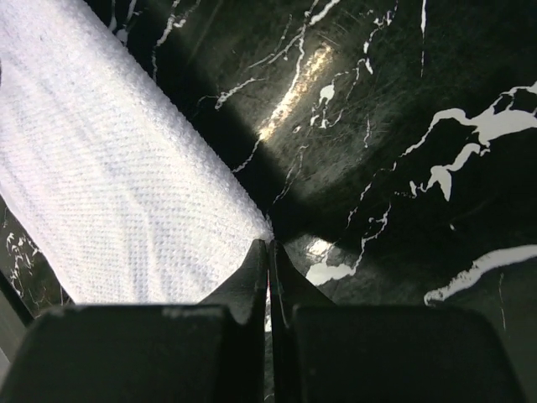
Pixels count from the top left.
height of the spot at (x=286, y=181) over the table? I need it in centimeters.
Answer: ~0.0 cm
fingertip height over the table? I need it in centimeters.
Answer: ~2.1 cm
